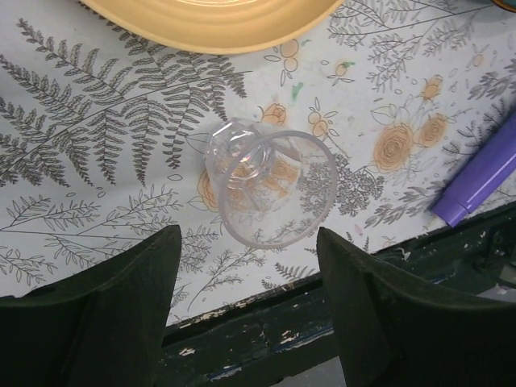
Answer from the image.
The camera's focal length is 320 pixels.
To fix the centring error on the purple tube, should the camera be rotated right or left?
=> Right
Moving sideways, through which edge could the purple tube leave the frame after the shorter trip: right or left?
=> Right
